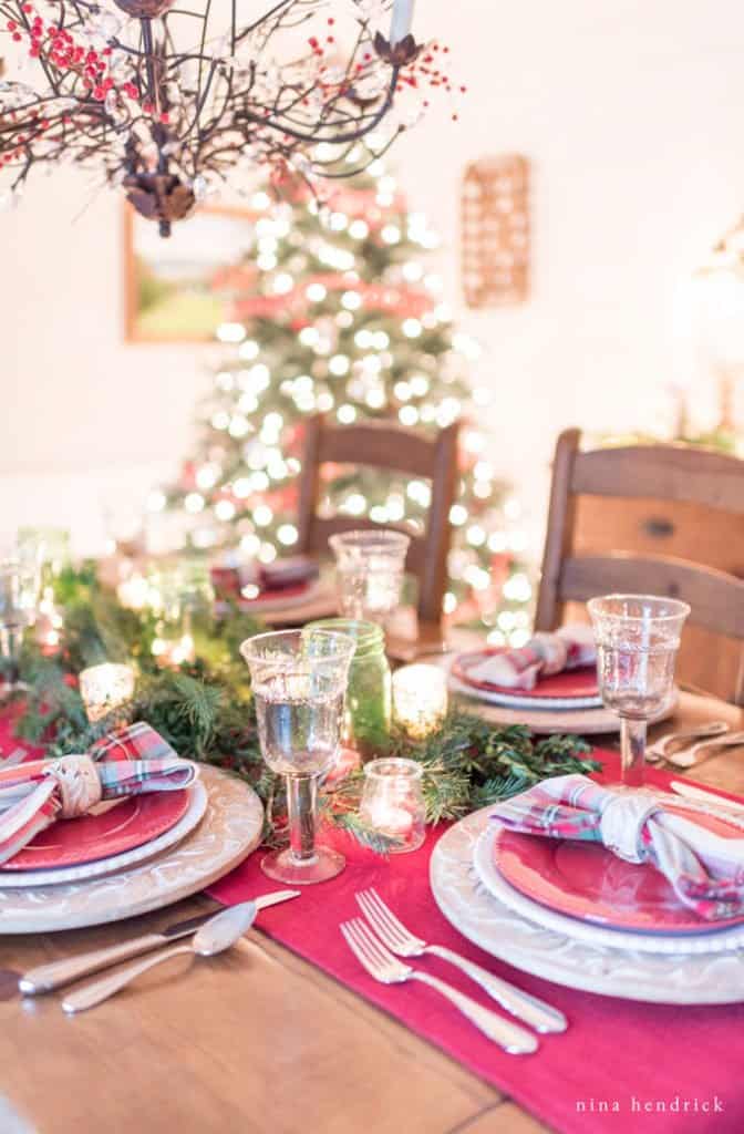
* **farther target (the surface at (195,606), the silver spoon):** the surface at (195,606)
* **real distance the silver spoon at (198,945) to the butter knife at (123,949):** 5.1 centimetres
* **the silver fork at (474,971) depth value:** 110.1 centimetres
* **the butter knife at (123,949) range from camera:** 114.0 centimetres
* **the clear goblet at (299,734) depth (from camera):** 122.5 centimetres
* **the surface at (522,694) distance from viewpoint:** 159.8 centimetres
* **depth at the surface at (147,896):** 118.5 centimetres
